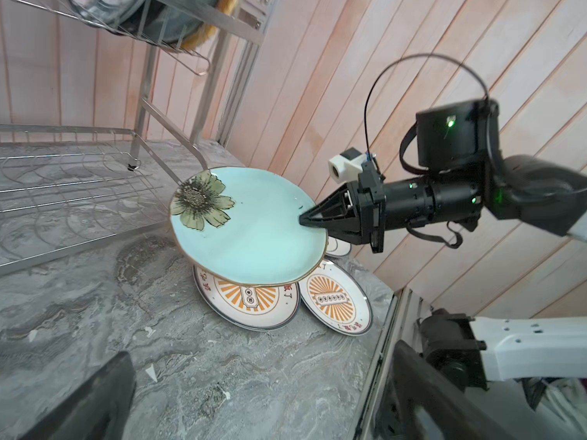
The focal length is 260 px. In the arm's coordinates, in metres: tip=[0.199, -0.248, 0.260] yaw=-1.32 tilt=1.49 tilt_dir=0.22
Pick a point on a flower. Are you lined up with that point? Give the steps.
Flower: at (198, 201)
Spot straight below the gripper: below the picture
Gap right in the picture ≈ -0.046 m
Gap up in the picture ≈ 0.233 m
Picture right, in the arm's axes = (cos(yaw), sin(yaw)) = (cos(-1.32), sin(-1.32)) = (0.248, -0.969)
Picture up, in the arm's axes = (-sin(yaw), cos(yaw)) = (0.969, 0.248)
Move = gap right × picture right + gap up × picture up = -0.046 × (0.248, -0.969) + 0.233 × (0.969, 0.248) = (0.214, 0.102) m
Goal = tip + move = (0.199, -0.248) + (0.214, 0.102) = (0.413, -0.146) m
Length of the move = √(0.214² + 0.102²) = 0.237 m
Lined up (within 0.02 m)? 0.237 ≥ 0.02, so no
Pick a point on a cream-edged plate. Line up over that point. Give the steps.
Cream-edged plate: at (263, 308)
Spot straight below the gripper: below the picture
Gap right in the picture ≈ 0.105 m
Gap up in the picture ≈ 0.240 m
Picture right, in the arm's axes = (cos(yaw), sin(yaw)) = (cos(-1.32), sin(-1.32)) = (0.248, -0.969)
Picture up, in the arm's axes = (-sin(yaw), cos(yaw)) = (0.969, 0.248)
Move = gap right × picture right + gap up × picture up = 0.105 × (0.248, -0.969) + 0.240 × (0.969, 0.248) = (0.259, -0.042) m
Goal = tip + move = (0.199, -0.248) + (0.259, -0.042) = (0.458, -0.290) m
Length of the move = √(0.259² + (-0.042)²) = 0.262 m
Lined up before moving (within 0.02 m)? 0.262 ≥ 0.02, so no
